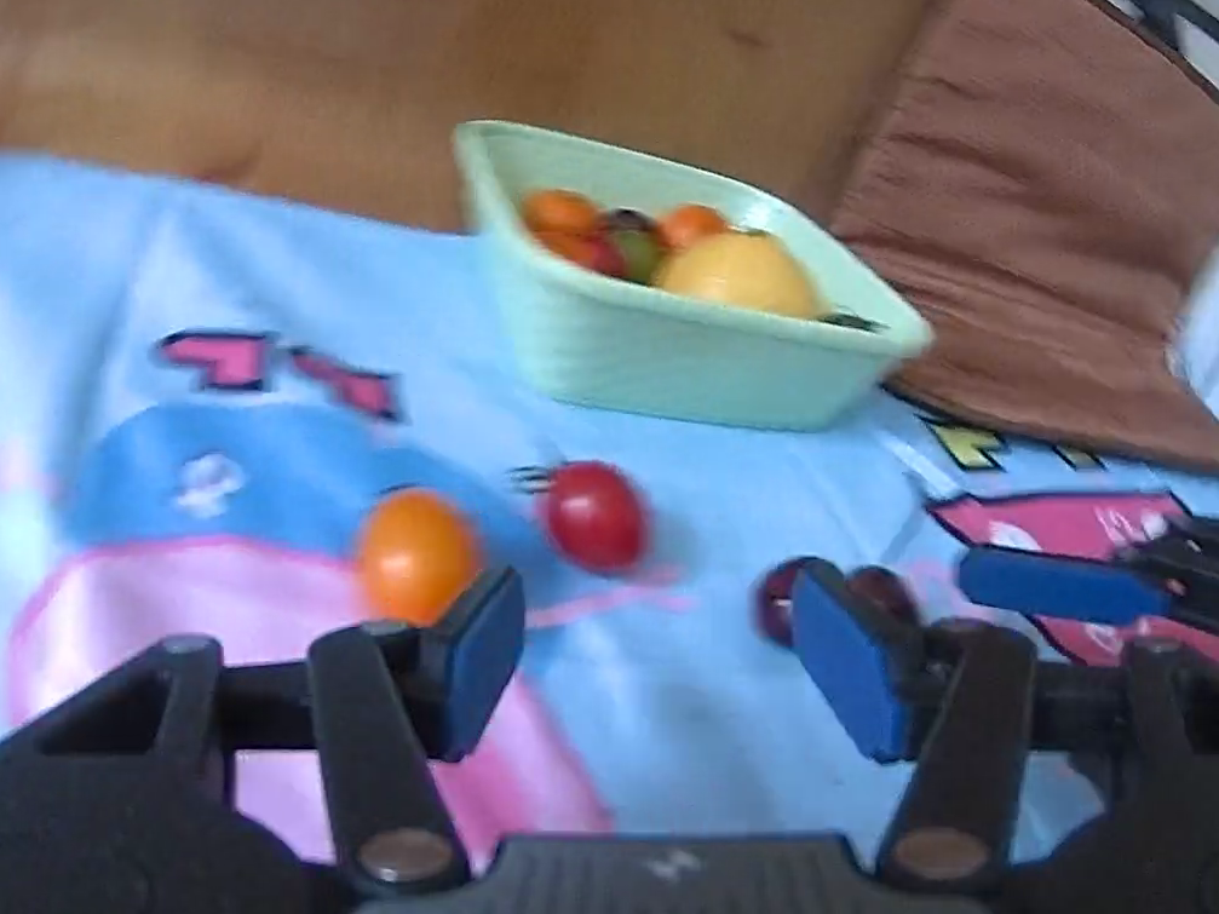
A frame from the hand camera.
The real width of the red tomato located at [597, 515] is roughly 1 inch.
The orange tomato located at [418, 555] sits 7 inches from the camera.
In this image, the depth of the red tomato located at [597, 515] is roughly 9 inches.
